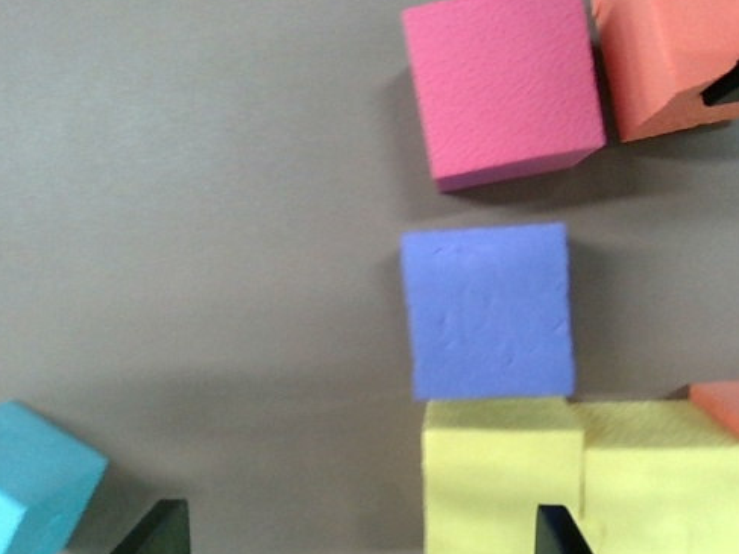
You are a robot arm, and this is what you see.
What's the depth to the spot at pixel [0, 14]? Give it in metres. Round it.
about 0.29 m

Check: the spot at pixel [172, 492] nearer than 0.5 m to camera? Answer yes or no.
yes

How far apart are the spot at pixel [102, 11] and the spot at pixel [172, 492] in real space, point to point? Give it in metres. Round it.
about 0.23 m

Depth of the spot at pixel [333, 284] from the viewer? Give it in metres. Round it.
about 0.28 m

